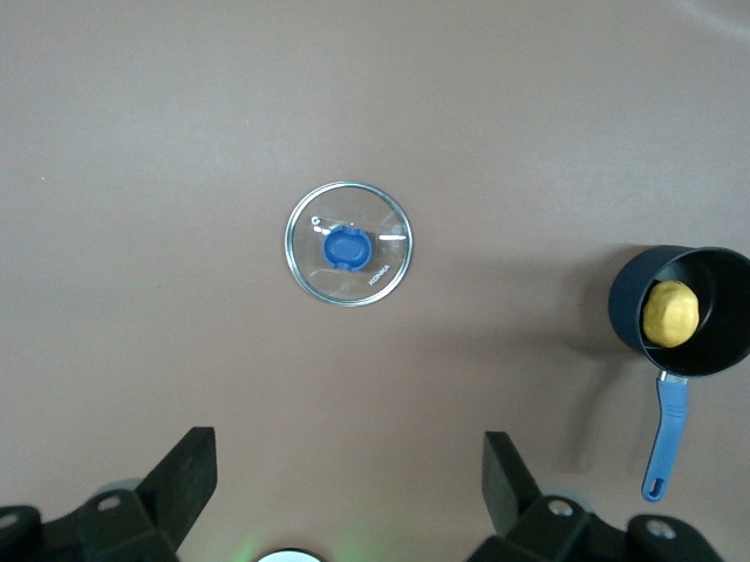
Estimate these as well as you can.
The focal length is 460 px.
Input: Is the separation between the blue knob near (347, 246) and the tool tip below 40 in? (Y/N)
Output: Y.
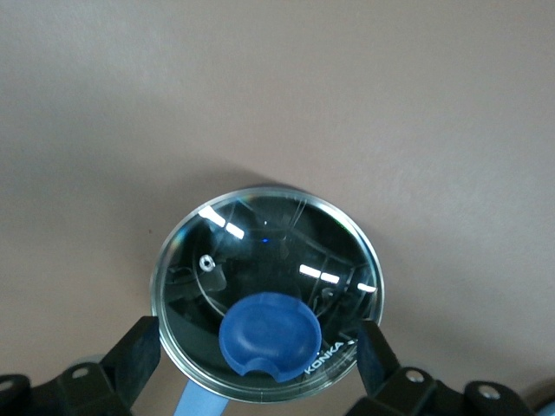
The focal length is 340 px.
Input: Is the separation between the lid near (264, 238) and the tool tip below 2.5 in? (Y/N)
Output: N.
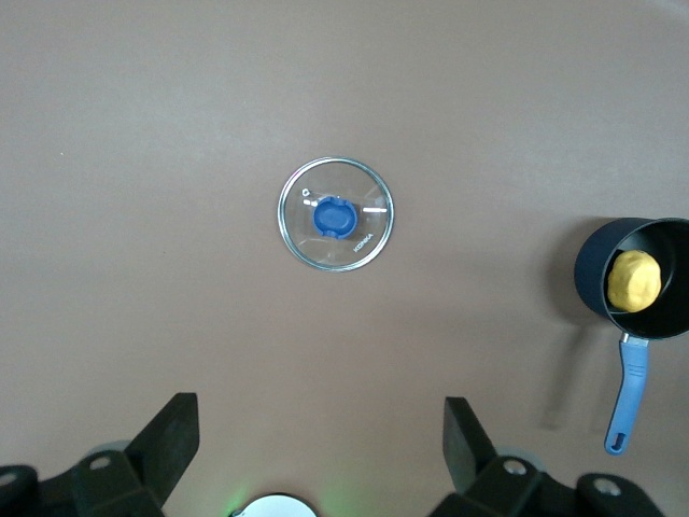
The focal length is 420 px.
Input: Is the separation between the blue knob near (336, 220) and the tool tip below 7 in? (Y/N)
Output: N.
